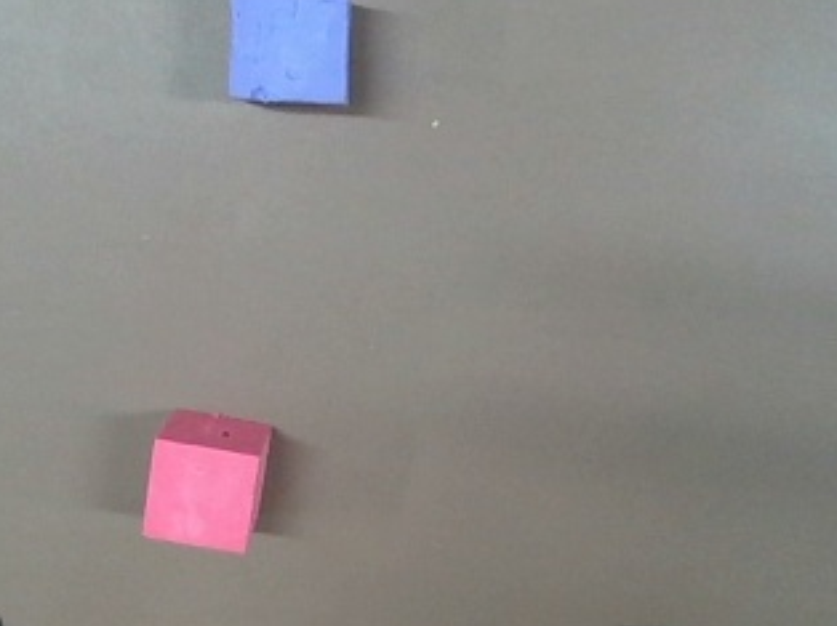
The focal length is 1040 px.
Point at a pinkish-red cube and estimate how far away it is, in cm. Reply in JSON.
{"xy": [203, 480], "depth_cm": 57.9}
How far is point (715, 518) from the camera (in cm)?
63.8
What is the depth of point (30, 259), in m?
0.615
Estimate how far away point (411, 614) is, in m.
0.650
